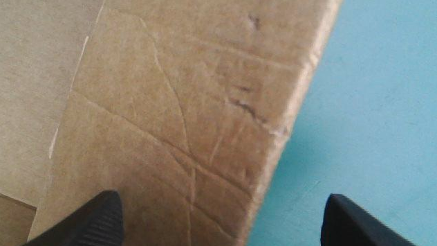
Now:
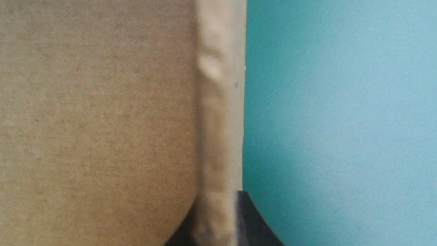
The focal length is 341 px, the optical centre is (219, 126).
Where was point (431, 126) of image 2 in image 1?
[434, 3]
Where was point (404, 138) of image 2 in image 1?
[388, 20]
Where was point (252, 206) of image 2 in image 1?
on the gripper
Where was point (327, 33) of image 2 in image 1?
out of view
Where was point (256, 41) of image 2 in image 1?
out of view
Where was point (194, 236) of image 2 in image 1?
on the gripper
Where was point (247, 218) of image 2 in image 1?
on the gripper
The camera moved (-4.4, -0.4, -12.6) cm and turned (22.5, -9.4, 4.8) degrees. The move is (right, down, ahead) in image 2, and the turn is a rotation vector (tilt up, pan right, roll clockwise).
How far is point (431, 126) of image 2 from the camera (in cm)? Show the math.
In image 1: (434, 3)
Lens distortion: small
Without the rotation = (434, 3) rotated by (-22.5, 9.4, -4.8) degrees = (495, 116)
Disparity in x = 495 - 431 = 64 px
Pixels from centre = 495 - 219 = 276 px
Depth = (focal length * move right - pixels from centre * move ahead) / disparity = (341 * (-4.4) - 276 * (-12.6)) / 64 = (-1500.4 - (-3477.6)) / 64 = 1977.2 / 64 = 30.9 cm
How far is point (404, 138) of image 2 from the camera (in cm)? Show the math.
In image 1: (388, 20)
Lens distortion: small
Without the rotation = (388, 20) rotated by (-22.5, 9.4, -4.8) degrees = (449, 137)
Disparity in x = 449 - 404 = 45 px
Pixels from centre = 449 - 219 = 230 px
Depth = (focal length * move right - pixels from centre * move ahead) / disparity = (341 * (-4.4) - 230 * (-12.6)) / 45 = (-1500.4 - (-2898)) / 45 = 1397.6 / 45 = 31.1 cm
